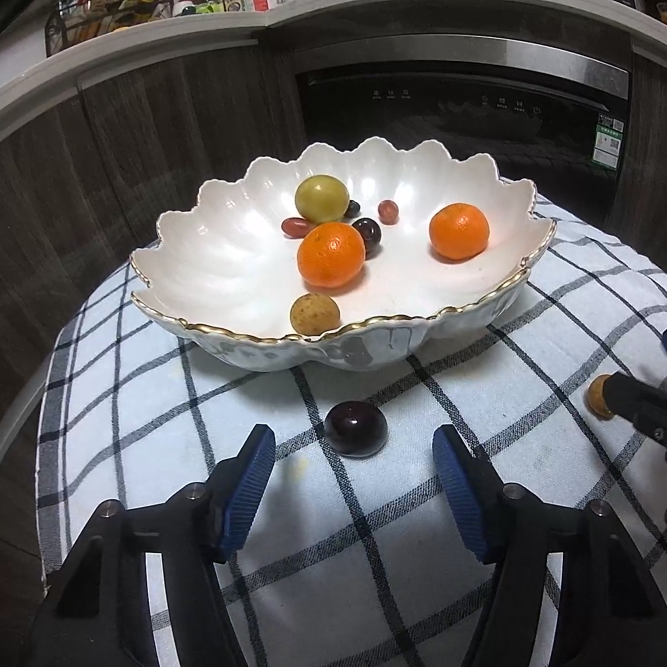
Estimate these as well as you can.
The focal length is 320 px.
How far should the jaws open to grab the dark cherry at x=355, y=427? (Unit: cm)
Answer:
2.8 centimeters
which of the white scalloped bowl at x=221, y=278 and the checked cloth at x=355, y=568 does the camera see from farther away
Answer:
the white scalloped bowl
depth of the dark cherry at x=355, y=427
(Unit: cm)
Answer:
13.1 centimeters
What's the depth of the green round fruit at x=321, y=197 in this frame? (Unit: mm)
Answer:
245 millimeters
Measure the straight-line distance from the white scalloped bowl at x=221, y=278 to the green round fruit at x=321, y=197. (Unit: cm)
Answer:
10.7 centimeters
